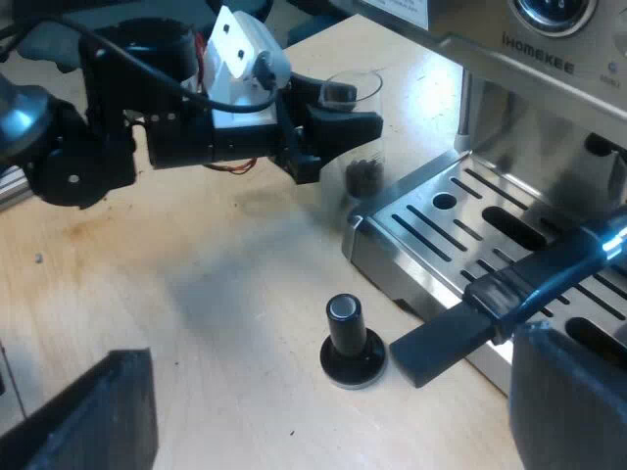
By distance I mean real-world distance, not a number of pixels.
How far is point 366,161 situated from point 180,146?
0.175 meters

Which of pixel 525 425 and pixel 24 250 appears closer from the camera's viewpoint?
pixel 525 425

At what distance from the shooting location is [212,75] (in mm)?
460

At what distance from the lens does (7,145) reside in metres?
0.371

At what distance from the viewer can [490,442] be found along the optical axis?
1.317 feet

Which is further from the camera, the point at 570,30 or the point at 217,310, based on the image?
the point at 217,310

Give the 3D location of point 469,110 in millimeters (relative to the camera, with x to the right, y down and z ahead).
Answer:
(113, -105, 463)

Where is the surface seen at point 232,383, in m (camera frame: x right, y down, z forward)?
(-0.069, 0.106, 0.461)

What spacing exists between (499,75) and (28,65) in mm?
2599

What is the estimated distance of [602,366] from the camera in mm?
89

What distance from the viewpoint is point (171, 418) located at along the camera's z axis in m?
0.448

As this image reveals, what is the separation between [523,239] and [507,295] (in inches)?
6.92

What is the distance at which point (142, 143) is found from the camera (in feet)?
2.283

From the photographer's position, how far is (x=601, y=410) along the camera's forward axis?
8.2cm

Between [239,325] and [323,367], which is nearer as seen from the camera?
[323,367]

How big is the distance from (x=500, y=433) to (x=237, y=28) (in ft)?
1.105

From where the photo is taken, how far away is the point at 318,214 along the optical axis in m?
0.573

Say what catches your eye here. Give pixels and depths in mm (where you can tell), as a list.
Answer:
- espresso machine [549, 59]: 245 mm
- beans [364, 174]: 554 mm
- tamper [351, 343]: 423 mm
- measuring glass [361, 86]
